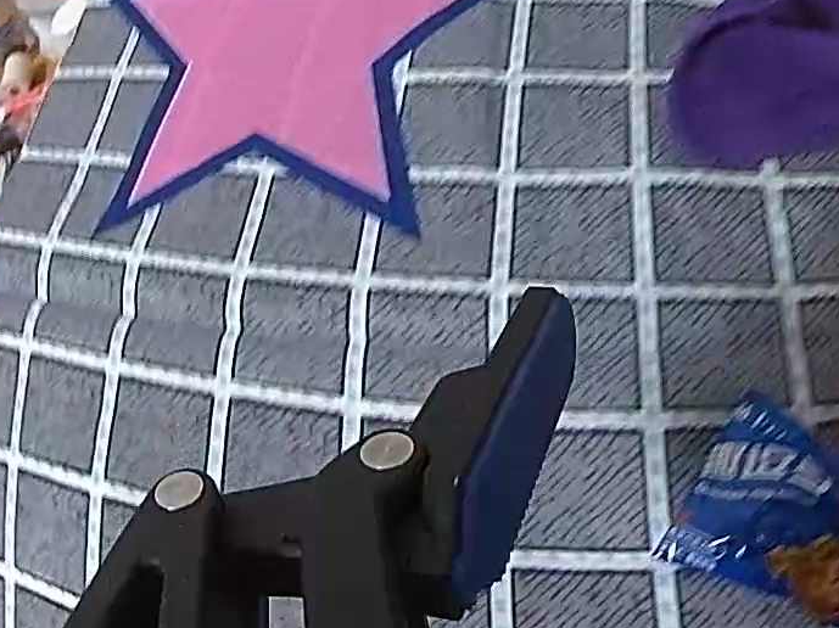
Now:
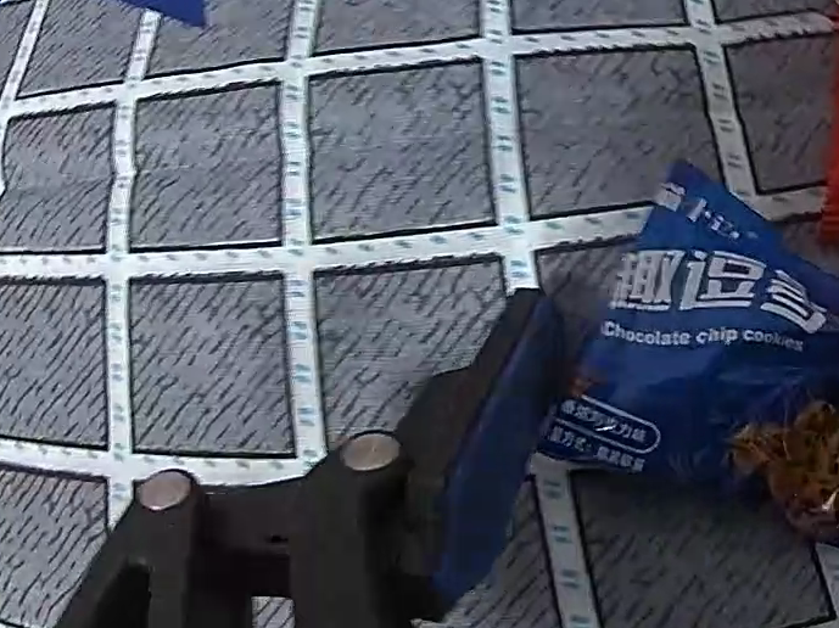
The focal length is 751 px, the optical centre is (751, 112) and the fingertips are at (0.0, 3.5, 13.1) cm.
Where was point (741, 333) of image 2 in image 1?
[774, 495]
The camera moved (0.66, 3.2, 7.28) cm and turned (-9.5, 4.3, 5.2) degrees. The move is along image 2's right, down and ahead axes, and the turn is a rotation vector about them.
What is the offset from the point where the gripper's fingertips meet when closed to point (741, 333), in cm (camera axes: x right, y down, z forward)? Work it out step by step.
In image 1: (774, 495)
Lens distortion: too large to triangulate
Depth by eye ≈ 10.4 cm
Right of the camera = (x - centre x) × depth / focal length = (741 - 751) × 10.4 / 751 = -0.1 cm
Down from the camera = (y - centre y) × depth / focal length = (333 - 112) × 10.4 / 751 = 3.1 cm
From the fingertips = (right, down, depth) - fingertips = (-0.1, 3.1, 10.4) - (0.0, 3.5, 13.1) = (-0.1, -0.4, -2.7) cm
Would closing now pinch that exact spot? yes
